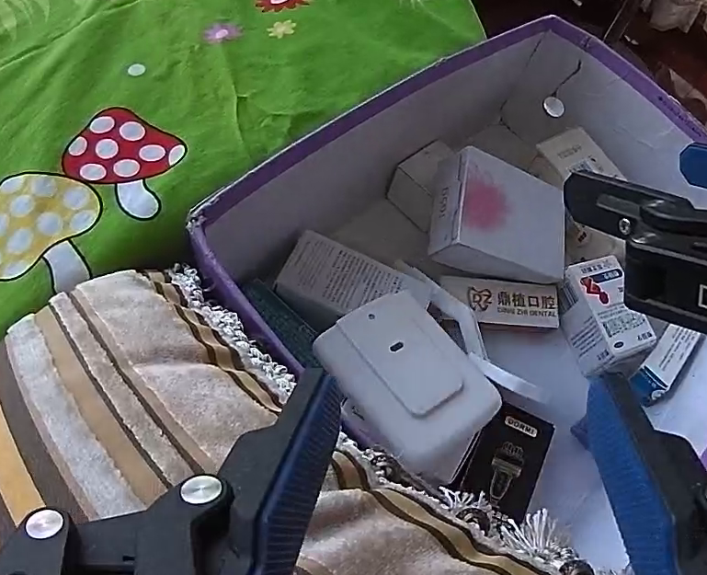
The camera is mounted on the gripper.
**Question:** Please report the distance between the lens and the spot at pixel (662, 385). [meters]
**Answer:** Maybe 0.321 m.

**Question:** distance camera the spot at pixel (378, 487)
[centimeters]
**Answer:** It's roughly 15.3 cm from the lens.

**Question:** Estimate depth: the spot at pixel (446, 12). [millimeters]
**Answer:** That's 346 mm.

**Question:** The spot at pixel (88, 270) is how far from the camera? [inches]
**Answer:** Maybe 8.9 in.

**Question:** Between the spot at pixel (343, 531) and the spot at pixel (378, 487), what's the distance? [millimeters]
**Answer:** About 28 mm.

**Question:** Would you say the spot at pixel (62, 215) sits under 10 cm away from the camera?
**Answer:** no

